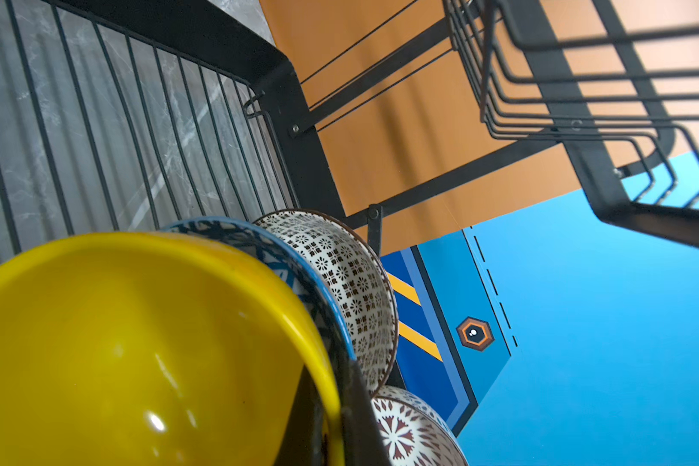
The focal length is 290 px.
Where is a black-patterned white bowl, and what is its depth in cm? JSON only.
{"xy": [320, 228], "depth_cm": 17.1}
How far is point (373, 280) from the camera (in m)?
0.16
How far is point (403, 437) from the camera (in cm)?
22.5
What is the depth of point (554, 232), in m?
0.35
